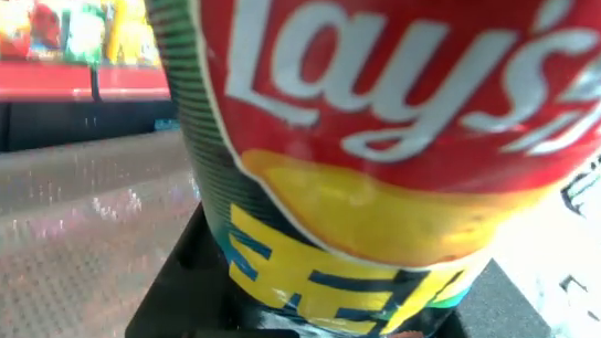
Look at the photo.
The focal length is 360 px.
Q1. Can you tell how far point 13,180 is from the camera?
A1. 43.5 cm.

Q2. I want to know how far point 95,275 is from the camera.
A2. 46.3 cm.

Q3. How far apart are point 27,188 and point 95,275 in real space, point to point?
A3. 13.7 cm.

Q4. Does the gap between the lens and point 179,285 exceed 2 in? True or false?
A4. True.

